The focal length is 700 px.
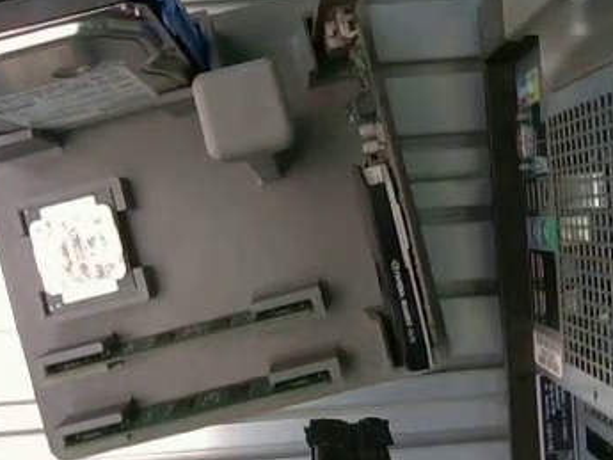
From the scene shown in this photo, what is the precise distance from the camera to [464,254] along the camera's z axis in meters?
0.37

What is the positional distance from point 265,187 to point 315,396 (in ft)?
0.36

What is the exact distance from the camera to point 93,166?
365 millimetres

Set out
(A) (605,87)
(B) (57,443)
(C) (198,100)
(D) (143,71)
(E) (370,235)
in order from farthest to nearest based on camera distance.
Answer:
(B) (57,443), (E) (370,235), (D) (143,71), (A) (605,87), (C) (198,100)

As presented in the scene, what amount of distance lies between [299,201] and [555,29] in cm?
14.8

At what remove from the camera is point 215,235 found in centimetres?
36.5

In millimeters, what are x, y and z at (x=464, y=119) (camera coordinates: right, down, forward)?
(84, -59, 372)

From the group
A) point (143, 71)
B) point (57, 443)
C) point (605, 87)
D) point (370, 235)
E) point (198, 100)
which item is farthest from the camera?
point (57, 443)

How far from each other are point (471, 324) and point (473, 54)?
144mm

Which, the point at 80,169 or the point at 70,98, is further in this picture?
the point at 80,169

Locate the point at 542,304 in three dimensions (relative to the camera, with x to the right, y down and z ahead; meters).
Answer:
(0.116, 0.036, 0.340)

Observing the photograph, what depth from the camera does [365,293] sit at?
14.29 inches

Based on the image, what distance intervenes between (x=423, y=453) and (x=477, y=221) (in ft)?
0.42

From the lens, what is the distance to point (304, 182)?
0.36m

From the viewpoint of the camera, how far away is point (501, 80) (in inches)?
13.89

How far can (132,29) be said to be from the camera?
0.775ft

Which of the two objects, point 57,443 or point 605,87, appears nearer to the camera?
point 605,87

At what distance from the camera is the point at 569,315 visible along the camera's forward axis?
307mm

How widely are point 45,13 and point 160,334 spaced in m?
0.19

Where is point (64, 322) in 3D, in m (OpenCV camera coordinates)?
(-0.126, 0.048, 0.365)

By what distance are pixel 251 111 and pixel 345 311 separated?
0.16m

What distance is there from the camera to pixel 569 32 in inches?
11.20

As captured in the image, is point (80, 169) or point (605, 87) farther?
point (80, 169)
